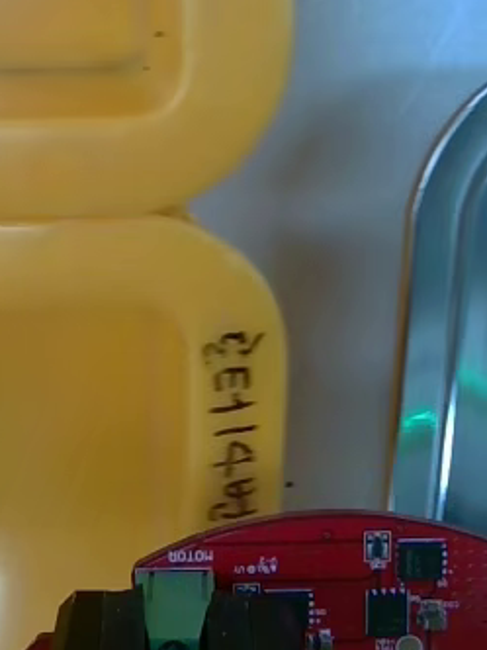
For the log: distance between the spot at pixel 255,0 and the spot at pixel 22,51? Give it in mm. 78 mm
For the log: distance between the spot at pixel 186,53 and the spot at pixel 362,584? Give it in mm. 86 mm
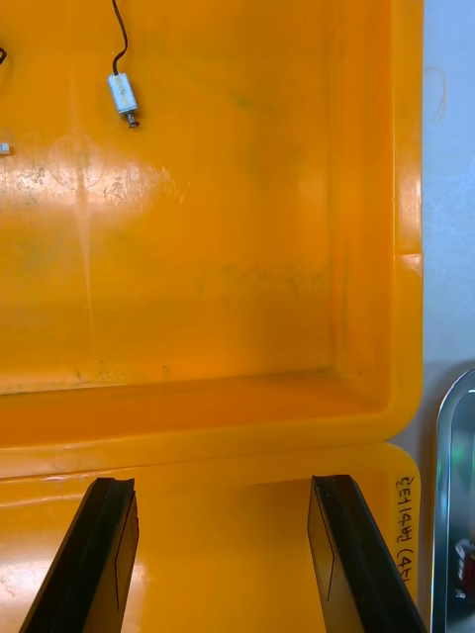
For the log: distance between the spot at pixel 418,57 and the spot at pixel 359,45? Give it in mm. 39 mm
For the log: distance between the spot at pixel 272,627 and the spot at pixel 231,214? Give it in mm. 286 mm
